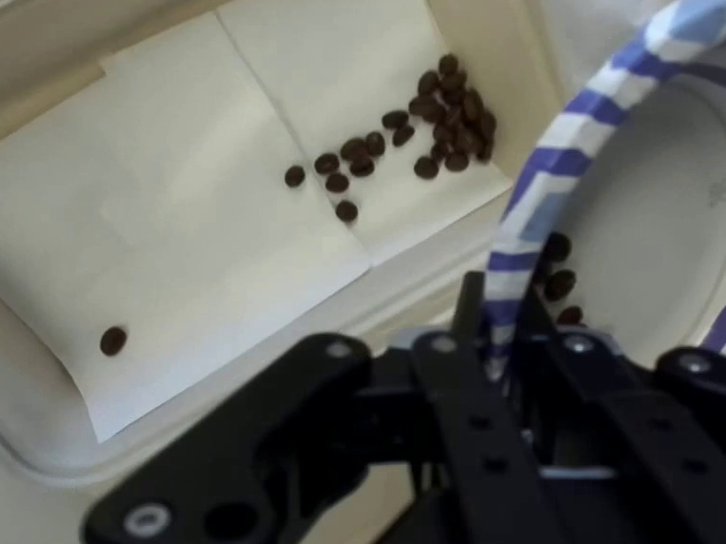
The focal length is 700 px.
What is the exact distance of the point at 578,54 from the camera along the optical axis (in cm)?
28.4

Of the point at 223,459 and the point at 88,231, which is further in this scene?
the point at 88,231

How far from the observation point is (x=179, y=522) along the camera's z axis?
0.275 feet

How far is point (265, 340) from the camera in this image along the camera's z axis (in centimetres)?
27.6

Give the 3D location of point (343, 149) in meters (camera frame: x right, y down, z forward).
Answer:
(-0.008, -0.048, 0.272)

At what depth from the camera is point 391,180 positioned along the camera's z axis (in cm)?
28.4

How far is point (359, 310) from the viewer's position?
26.7 cm

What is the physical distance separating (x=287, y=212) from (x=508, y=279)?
14.8 cm

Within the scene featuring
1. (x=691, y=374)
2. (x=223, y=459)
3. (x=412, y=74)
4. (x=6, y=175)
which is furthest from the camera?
(x=412, y=74)

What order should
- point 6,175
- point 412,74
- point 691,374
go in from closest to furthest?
point 691,374 < point 6,175 < point 412,74

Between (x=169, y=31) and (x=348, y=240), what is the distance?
104 mm

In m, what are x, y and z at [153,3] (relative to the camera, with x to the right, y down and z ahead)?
(-0.070, -0.090, 0.231)

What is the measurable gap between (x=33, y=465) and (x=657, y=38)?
23.8 cm

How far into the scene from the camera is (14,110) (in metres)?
0.237

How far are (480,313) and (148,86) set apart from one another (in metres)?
0.159

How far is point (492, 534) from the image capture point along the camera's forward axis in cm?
7.6

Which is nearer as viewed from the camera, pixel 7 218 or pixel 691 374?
pixel 691 374

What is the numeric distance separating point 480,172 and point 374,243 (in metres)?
0.054

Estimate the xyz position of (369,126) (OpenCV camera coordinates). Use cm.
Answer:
(0.3, -5.7, 27.3)

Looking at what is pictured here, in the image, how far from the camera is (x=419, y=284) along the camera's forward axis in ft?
0.876

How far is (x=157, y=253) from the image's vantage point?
26.8 cm

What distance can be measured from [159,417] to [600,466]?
19.6 centimetres

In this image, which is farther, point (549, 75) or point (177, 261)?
point (177, 261)
